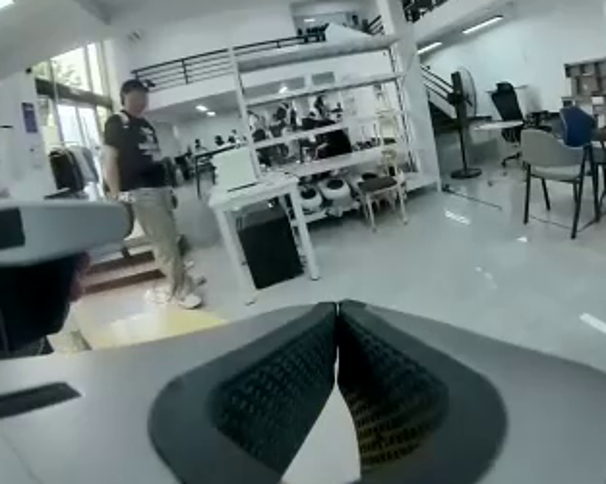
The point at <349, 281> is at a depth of 2.11 metres.
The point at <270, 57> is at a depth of 2.50 metres.
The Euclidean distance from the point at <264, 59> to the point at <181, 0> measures 1.31 metres.
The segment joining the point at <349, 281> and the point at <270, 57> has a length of 2.23 metres.
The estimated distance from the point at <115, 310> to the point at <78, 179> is 3.17 metres.
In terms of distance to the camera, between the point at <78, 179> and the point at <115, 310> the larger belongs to the point at <78, 179>.
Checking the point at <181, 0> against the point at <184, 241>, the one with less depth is the point at <181, 0>.
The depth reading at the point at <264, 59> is 2.49 metres.
